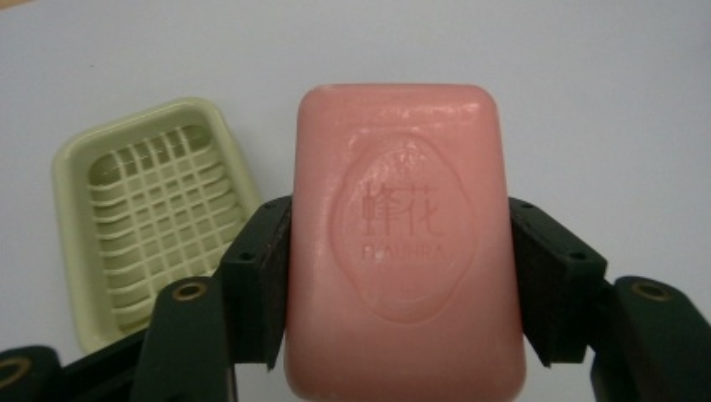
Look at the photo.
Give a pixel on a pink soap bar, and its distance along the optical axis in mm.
[403, 243], 79 mm
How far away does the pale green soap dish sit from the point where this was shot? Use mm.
177
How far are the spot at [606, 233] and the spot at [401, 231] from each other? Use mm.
170
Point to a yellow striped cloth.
can't see any yellow striped cloth
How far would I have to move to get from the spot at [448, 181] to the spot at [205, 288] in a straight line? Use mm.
55
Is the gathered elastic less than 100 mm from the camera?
gathered elastic not found
